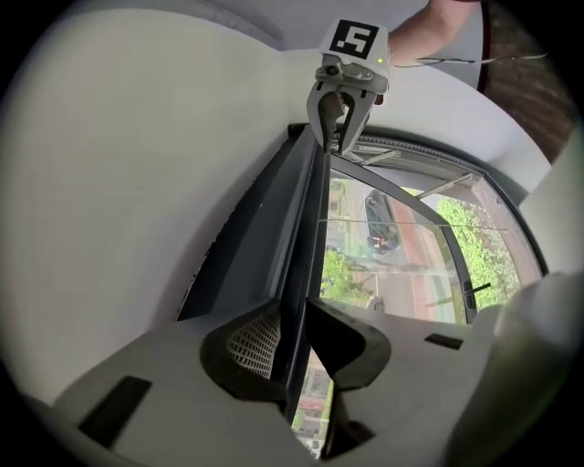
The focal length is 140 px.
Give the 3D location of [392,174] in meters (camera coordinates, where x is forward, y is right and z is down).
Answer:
(0.467, 0.416, -0.240)

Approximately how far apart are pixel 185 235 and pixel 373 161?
590 mm

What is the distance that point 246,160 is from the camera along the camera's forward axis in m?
0.211

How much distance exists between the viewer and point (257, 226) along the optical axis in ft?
0.449

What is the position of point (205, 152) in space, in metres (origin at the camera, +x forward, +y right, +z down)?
(0.129, -0.097, -0.091)

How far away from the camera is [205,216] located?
5.88 inches

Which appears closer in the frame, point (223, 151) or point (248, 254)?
point (248, 254)

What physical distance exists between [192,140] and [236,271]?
14.0 cm

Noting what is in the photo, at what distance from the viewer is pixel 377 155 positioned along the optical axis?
1.349 ft

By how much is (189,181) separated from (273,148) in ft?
0.818

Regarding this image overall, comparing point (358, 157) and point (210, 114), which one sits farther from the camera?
point (358, 157)

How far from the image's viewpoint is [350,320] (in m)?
0.061

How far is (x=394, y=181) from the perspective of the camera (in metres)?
0.490

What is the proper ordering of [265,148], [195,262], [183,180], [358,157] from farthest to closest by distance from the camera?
1. [358,157]
2. [265,148]
3. [195,262]
4. [183,180]

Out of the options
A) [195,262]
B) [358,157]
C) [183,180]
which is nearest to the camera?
[183,180]

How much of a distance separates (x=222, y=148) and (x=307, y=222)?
145 mm

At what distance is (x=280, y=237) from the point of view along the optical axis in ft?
0.427

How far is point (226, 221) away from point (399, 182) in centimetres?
66.2

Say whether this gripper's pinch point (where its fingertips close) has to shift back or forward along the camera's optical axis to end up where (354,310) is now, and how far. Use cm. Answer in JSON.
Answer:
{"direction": "back", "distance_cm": 4.0}

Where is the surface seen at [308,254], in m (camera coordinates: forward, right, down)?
(0.133, 0.017, 0.021)

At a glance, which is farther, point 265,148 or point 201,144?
point 265,148

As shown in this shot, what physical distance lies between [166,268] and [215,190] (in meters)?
0.108

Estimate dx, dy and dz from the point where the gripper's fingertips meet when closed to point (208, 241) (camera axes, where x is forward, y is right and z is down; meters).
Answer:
(0.049, -0.113, -0.043)

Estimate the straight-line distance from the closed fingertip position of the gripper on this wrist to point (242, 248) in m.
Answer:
0.069

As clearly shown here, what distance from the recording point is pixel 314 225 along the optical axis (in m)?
0.149

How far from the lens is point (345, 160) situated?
45.3 centimetres

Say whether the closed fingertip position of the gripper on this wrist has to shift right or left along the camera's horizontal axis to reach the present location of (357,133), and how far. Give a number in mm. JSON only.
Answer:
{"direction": "right", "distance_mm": 83}
